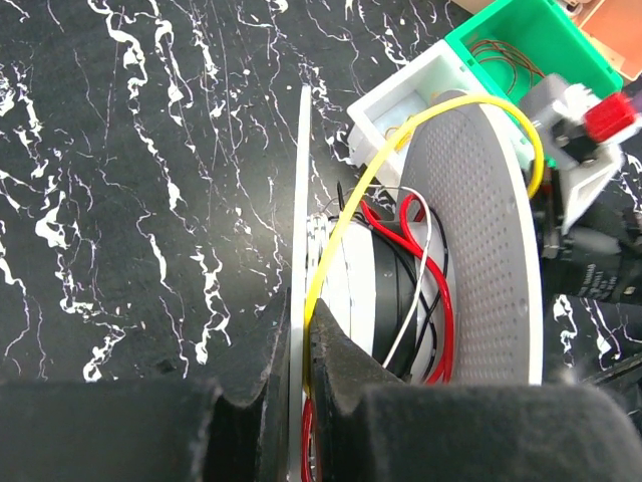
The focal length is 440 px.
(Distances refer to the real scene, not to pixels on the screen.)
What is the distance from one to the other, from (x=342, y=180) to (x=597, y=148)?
0.268 metres

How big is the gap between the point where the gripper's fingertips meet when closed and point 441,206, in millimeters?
76

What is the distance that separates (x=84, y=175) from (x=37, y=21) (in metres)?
0.177

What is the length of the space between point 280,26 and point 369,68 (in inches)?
4.31

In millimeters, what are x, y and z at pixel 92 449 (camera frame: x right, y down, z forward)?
(-16, 14, 29)

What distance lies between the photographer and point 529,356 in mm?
118

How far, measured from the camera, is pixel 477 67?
412 millimetres

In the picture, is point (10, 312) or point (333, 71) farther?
point (333, 71)

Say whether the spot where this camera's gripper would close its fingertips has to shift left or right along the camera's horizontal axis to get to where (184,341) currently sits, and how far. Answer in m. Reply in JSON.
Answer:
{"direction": "left", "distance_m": 0.129}

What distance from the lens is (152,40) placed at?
0.460 m

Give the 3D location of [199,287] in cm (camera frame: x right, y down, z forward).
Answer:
(-12.3, 4.7, 43.3)

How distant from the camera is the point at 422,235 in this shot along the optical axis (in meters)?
0.195

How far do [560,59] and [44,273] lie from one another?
57.1cm

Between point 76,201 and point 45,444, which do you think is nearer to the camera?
point 45,444

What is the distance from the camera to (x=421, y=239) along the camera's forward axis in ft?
0.636

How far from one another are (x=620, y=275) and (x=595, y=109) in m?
0.106

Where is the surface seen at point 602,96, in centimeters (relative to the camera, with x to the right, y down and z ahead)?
(28.9, -14.8, 45.2)

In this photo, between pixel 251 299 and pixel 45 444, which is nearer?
pixel 45 444

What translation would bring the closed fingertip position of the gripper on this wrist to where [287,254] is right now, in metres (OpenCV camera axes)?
(-0.028, -0.005, 0.299)

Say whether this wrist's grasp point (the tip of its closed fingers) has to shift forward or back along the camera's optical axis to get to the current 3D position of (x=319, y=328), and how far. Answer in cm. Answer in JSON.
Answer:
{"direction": "back", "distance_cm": 4.4}

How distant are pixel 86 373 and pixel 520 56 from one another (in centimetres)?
56.7

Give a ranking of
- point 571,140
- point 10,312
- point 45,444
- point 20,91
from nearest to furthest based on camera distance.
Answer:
1. point 45,444
2. point 571,140
3. point 10,312
4. point 20,91

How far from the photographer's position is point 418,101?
1.586ft

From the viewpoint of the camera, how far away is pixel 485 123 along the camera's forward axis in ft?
0.479

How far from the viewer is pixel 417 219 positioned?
211 mm

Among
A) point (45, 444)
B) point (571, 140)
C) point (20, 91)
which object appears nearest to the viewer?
point (45, 444)

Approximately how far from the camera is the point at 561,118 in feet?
0.739
